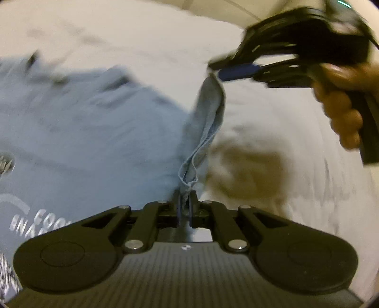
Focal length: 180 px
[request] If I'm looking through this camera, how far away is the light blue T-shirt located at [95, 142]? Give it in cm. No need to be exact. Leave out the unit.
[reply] 17
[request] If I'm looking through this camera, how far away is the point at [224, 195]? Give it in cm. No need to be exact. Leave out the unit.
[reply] 21
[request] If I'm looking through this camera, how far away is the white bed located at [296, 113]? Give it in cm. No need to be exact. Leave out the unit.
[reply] 31
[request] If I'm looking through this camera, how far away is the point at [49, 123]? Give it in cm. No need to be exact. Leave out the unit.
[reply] 15
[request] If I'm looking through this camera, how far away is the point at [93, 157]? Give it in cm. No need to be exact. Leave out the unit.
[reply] 16
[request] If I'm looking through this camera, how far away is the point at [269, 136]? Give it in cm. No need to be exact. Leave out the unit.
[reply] 27
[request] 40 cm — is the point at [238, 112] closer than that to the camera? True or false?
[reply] True
